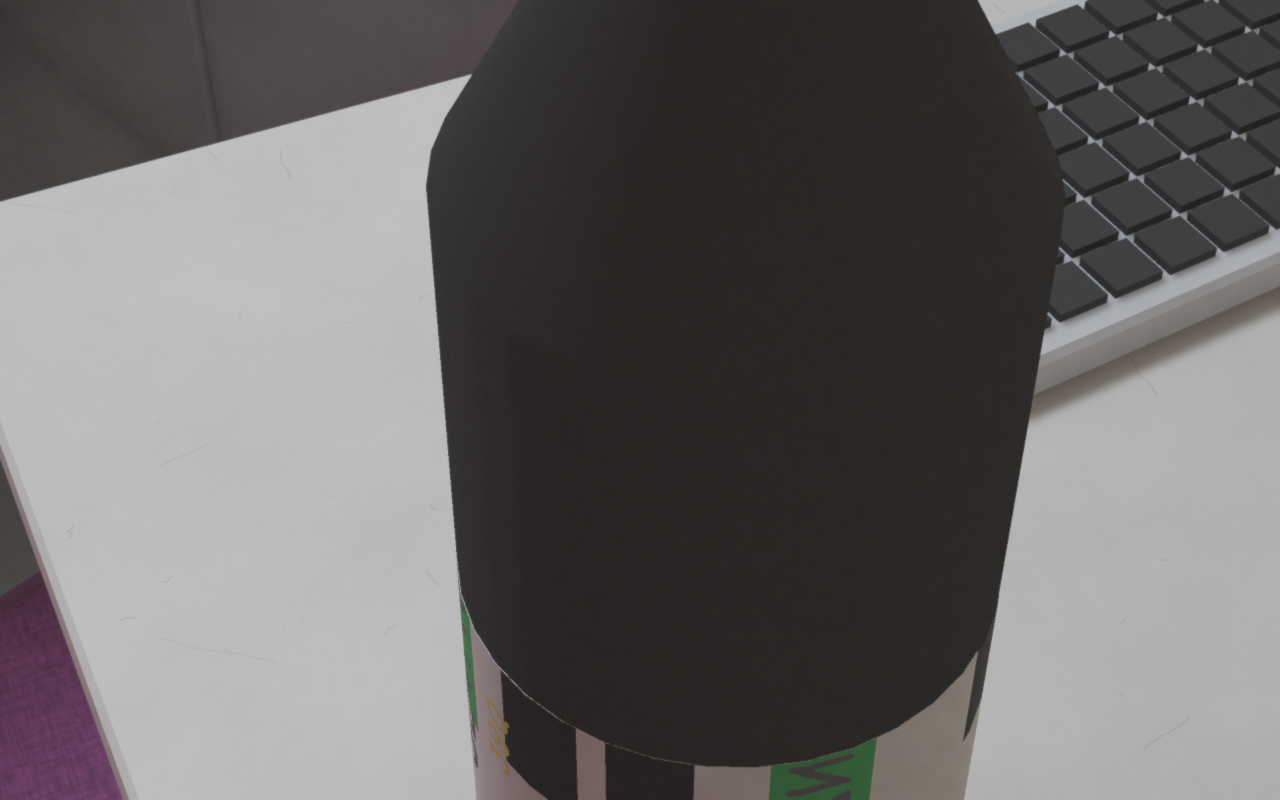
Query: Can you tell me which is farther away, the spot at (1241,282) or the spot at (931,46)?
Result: spot at (1241,282)
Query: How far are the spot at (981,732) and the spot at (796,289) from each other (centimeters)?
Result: 27.7
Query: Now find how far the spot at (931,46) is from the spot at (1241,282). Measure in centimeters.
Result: 37.3
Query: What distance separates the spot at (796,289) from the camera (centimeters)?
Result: 28.3
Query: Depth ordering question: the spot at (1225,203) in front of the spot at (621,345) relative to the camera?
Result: No.
